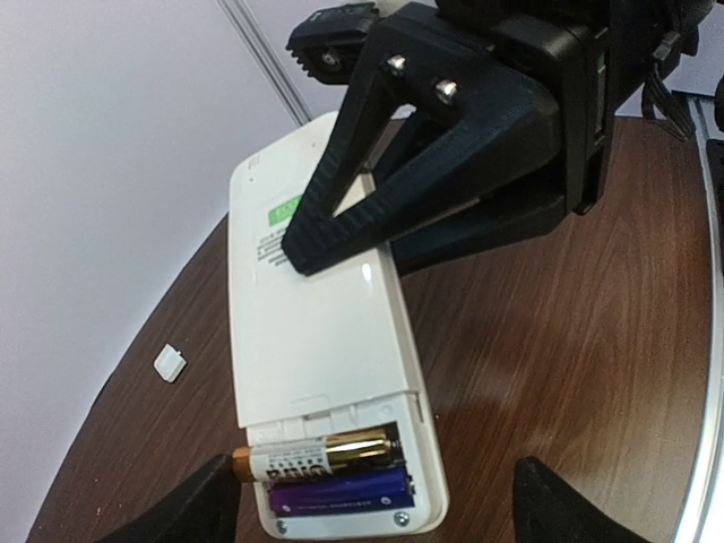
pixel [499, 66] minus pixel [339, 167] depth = -3 cm.
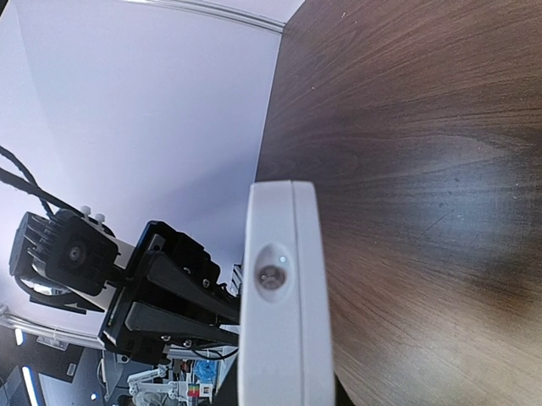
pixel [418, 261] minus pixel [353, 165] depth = -11 cm.
